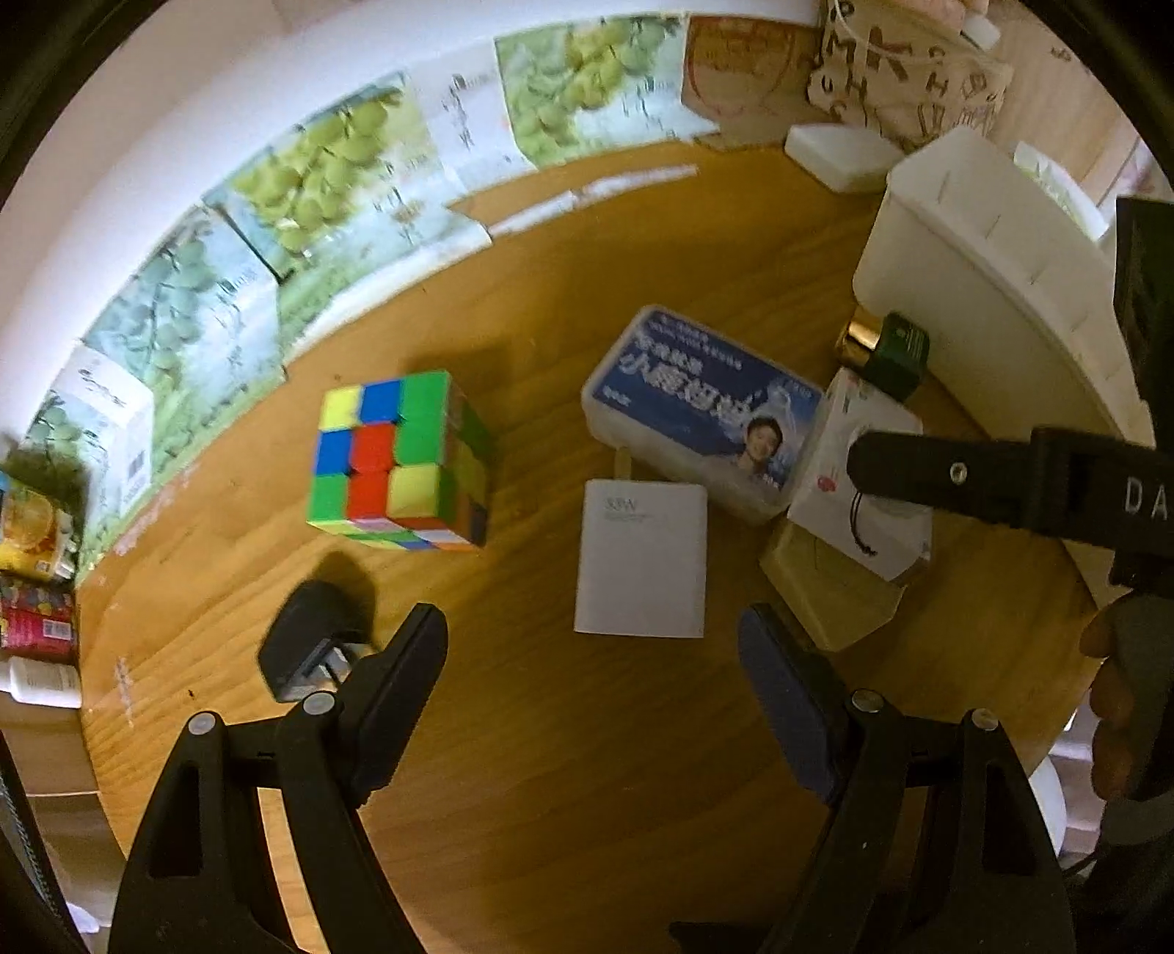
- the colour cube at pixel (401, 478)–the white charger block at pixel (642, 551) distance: 86 mm
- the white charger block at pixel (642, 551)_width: 44 mm
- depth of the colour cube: 140 mm
